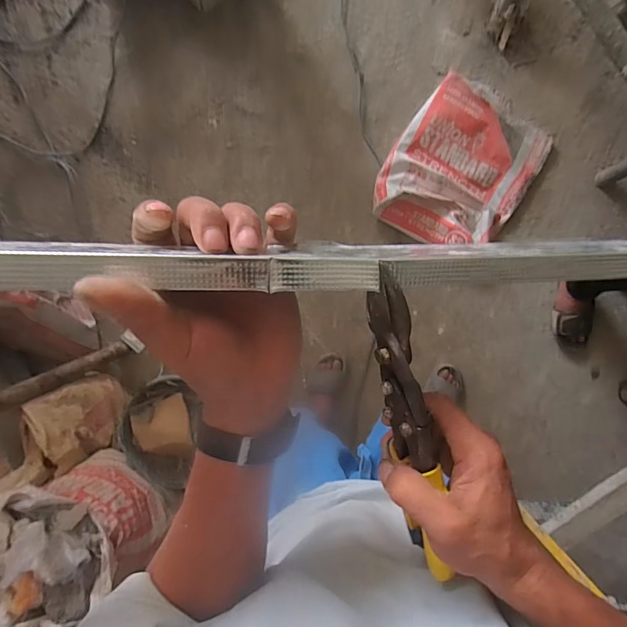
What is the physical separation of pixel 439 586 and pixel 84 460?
114.1 centimetres

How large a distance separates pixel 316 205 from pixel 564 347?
3.162ft

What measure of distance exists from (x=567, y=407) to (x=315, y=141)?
4.104 feet

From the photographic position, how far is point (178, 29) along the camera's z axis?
4.509 feet

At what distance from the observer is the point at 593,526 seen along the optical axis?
1126 mm

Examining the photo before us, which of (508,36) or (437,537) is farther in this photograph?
(508,36)

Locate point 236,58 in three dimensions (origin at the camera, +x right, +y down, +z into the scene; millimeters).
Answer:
(-239, -812, 1375)

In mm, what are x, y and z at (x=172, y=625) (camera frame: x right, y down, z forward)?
(-99, 220, 283)

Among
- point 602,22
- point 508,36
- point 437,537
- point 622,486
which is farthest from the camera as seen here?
point 508,36

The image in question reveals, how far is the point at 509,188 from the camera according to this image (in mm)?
1310

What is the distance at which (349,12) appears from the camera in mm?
1339

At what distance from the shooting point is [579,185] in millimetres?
1309

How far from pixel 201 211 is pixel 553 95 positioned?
153.8 centimetres

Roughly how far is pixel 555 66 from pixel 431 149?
0.496 m

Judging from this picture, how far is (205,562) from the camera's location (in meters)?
0.299

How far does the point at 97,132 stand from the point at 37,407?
0.886 m

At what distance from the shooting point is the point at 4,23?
142.4 cm

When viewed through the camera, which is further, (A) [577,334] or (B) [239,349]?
(A) [577,334]

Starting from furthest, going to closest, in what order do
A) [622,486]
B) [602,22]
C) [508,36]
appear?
1. [508,36]
2. [622,486]
3. [602,22]

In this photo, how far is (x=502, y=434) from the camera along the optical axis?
135.1cm

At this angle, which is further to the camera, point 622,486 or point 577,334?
point 577,334

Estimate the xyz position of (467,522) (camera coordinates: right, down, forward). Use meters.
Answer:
(0.097, 0.131, 0.244)

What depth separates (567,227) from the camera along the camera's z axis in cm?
131.7
